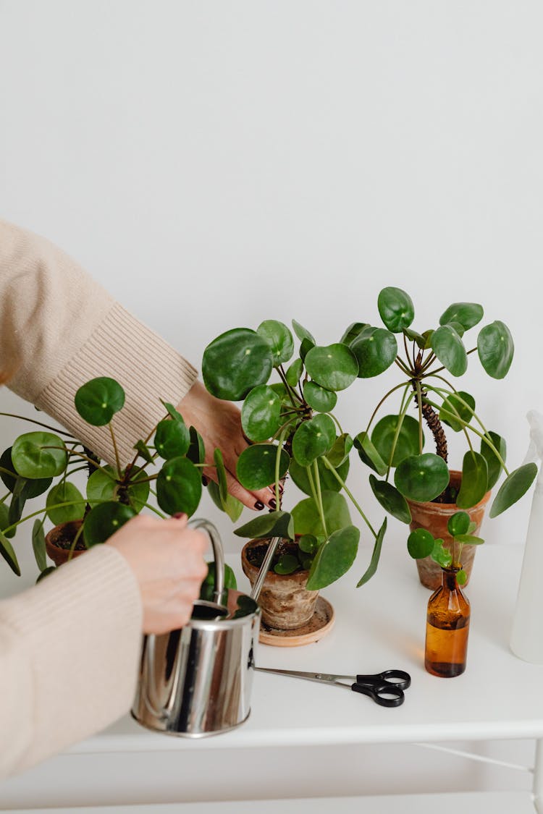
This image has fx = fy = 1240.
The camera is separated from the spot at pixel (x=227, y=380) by 1.2m.
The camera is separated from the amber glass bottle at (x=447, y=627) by 1.2m.
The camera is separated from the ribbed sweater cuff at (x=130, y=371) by 1.3m.
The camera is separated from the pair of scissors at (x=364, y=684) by 1.2m.
